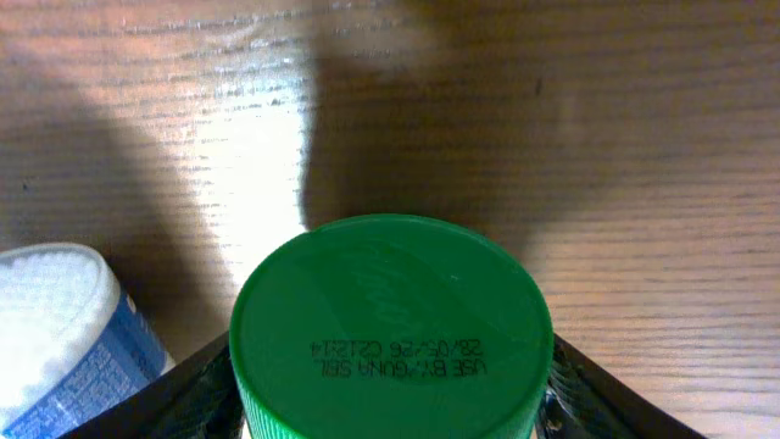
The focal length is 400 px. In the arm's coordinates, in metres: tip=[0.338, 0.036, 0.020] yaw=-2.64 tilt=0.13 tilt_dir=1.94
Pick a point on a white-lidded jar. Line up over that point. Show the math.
White-lidded jar: at (85, 355)
Spot straight below the gripper: (388, 271)
Offset right in the picture ≈ -0.074 m
Offset up in the picture ≈ 0.000 m
Picture right, in the arm's axes = (cos(yaw), sin(yaw)) = (cos(-2.64), sin(-2.64)) = (-0.877, -0.481)
Picture up, in the arm's axes = (-sin(yaw), cos(yaw)) = (0.481, -0.877)
Move = offset right * picture right + offset up * picture up = -0.074 * (-0.877, -0.481) + 0.000 * (0.481, -0.877) = (0.065, 0.036) m
Goal = tip + move = (0.338, 0.036) + (0.065, 0.036) = (0.403, 0.072) m
Length of the move = sqrt(0.065^2 + 0.036^2) = 0.074 m
Lined up to begin with (within 0.02 m)? 0.074 >= 0.02, so no
